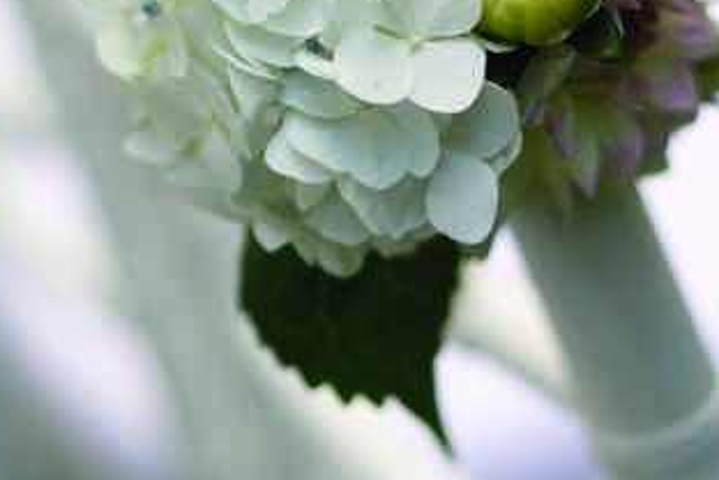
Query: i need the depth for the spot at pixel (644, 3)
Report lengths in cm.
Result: 62.6 cm.
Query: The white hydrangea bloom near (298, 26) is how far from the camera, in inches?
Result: 23.6 in.
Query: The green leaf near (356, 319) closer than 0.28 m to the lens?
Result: No.
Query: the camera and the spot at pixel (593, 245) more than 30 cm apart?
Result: Yes.
